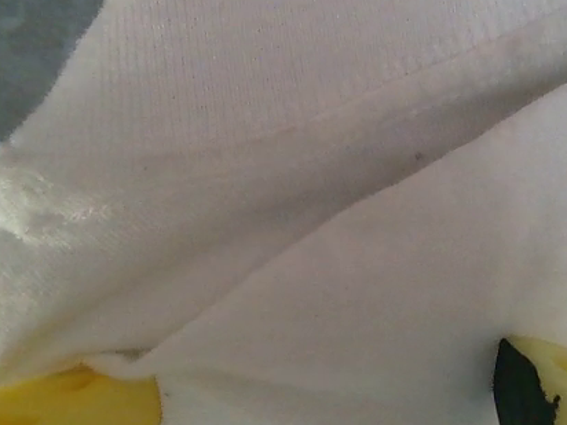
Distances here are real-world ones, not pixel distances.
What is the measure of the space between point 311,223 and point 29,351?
1.91 inches

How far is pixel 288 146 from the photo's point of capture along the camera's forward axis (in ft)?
0.254

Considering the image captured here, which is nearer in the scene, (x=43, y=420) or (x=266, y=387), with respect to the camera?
(x=43, y=420)

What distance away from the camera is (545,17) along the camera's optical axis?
0.073 m

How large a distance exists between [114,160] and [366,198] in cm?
3.8

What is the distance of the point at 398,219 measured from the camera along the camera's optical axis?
3.31 inches

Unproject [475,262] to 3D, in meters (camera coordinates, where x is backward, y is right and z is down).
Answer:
(-0.087, 0.031, 0.008)

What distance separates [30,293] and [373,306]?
53mm

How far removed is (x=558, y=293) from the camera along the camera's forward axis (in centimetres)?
9.2

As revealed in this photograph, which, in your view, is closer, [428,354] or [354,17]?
[354,17]

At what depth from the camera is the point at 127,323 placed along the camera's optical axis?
88 millimetres

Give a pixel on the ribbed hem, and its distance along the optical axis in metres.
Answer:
(332, 29), 0.074 metres

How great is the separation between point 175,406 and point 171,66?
0.057 m

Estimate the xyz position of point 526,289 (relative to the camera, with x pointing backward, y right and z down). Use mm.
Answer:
(-90, 41, 13)

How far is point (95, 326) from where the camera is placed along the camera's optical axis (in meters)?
0.088

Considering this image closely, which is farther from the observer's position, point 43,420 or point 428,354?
point 428,354

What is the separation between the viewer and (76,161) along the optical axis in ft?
0.260

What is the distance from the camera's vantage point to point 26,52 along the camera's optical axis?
7.6 cm
